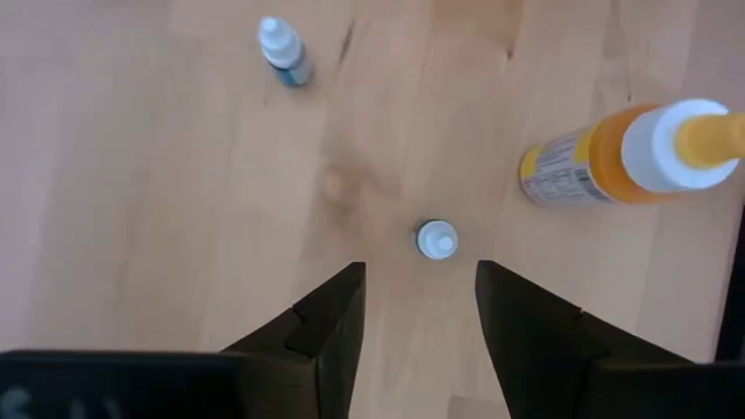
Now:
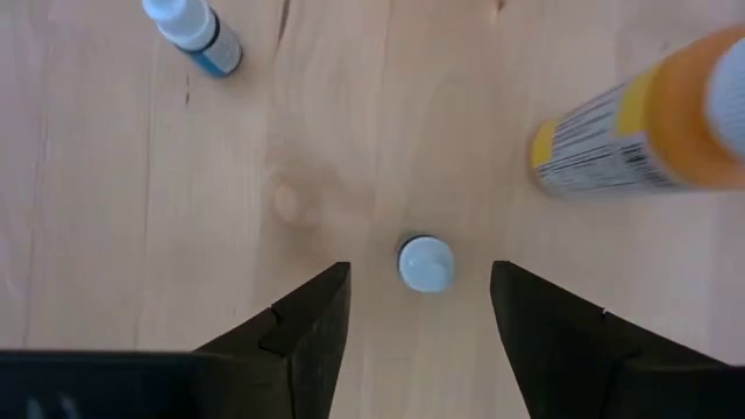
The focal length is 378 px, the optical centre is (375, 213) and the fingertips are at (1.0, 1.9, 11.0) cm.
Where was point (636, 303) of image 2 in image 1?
[588, 286]
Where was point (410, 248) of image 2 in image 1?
[426, 228]
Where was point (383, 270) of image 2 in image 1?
[403, 244]
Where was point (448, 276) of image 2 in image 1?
[453, 250]
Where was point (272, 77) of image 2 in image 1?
[333, 91]
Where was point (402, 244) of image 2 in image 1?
[420, 225]
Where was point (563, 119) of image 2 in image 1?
[546, 146]
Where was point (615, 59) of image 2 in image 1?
[590, 103]
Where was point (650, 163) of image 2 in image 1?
[591, 182]
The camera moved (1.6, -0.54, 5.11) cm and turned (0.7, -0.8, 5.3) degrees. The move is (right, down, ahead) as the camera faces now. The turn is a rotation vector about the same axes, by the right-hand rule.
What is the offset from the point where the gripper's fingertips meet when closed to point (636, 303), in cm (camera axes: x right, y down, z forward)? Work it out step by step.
Match in image 1: (588, 286)
Lens distortion: small
Without the rotation = (588, 286) rotated by (-0.7, 0.8, -5.3) degrees = (602, 271)
Parallax in x = 602 - 636 = -34 px
Pixels from centre = 602 - 375 = 227 px
Depth = (focal length × move right - pixels from centre × move ahead) / parallax = (378 × 1.6 - 227 × 5.11) / (-34) = (604.8 - 1159.97) / (-34) = -555.17 / (-34) = 16.3 cm
Right of the camera = (x - centre x) × depth / focal length = (636 - 375) × 16.3 / 378 = 11.3 cm
Down from the camera = (y - centre y) × depth / focal length = (303 - 213) × 16.3 / 378 = 3.9 cm
Offset = (right, down, depth) - fingertips = (11.3, 3.9, 16.3) - (1.0, 1.9, 11.0) = (10.3, 2.0, 5.3) cm
Between the fingers? no
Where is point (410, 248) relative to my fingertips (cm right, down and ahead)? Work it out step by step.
Match in image 1: (426, 228)
Lens distortion: small
Without the rotation = (426, 228) rotated by (-0.7, 0.8, -5.3) degrees = (433, 228)
Parallax in x = 433 - 410 = 23 px
Pixels from centre = 433 - 375 = 58 px
Depth = (focal length × move right - pixels from centre × move ahead) / parallax = (378 × 1.6 - 58 × 5.11) / 23 = (604.8 - 296.38) / 23 = 308.42 / 23 = 13.4 cm
Right of the camera = (x - centre x) × depth / focal length = (410 - 375) × 13.4 / 378 = 1.2 cm
Down from the camera = (y - centre y) × depth / focal length = (248 - 213) × 13.4 / 378 = 1.2 cm
Offset = (right, down, depth) - fingertips = (1.2, 1.2, 13.4) - (1.0, 1.9, 11.0) = (0.2, -0.7, 2.4) cm
Between the fingers? no
